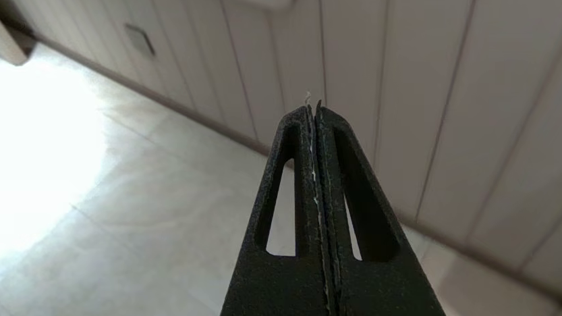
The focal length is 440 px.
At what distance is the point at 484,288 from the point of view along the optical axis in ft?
3.356

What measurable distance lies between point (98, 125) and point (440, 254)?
1.150 meters

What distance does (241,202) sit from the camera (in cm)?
115.8

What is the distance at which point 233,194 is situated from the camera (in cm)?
119.8

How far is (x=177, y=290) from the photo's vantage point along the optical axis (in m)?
1.125

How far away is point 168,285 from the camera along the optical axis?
3.731 feet

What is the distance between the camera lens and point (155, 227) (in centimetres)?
123.0

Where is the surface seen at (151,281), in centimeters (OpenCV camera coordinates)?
(-33.9, 32.1, 114.9)

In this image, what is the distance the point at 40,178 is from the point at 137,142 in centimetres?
33.2

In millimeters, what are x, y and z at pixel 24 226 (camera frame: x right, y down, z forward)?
(-766, 204, 1295)

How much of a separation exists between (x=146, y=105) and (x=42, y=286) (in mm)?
642

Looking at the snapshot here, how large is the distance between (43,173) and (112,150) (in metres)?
0.240

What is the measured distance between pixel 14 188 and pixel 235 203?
769 mm

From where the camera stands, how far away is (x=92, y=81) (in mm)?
1618

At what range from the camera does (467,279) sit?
40.85 inches

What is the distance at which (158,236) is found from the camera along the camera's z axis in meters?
1.213

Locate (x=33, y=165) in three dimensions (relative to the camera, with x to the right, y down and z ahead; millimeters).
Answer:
(-825, 24, 1439)
